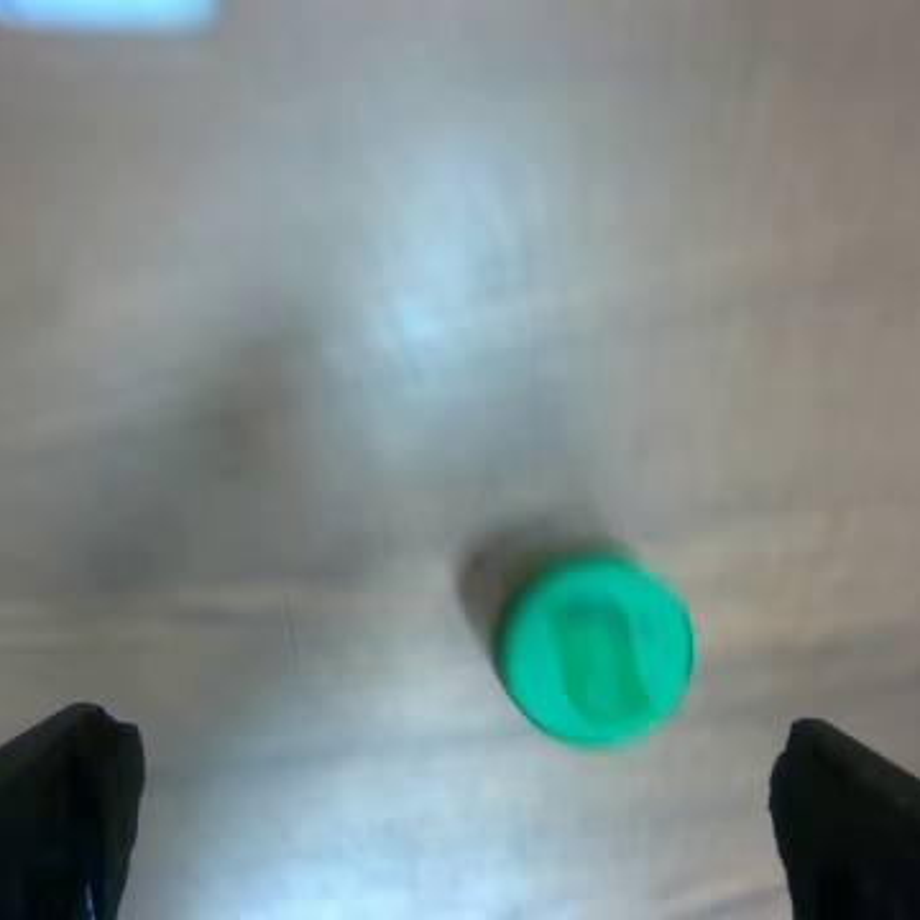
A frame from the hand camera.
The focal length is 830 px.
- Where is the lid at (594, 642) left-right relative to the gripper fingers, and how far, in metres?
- Right: 0.05 metres
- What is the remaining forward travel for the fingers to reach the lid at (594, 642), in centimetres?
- About 15 centimetres
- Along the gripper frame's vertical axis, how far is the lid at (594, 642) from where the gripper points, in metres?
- Down: 0.10 metres
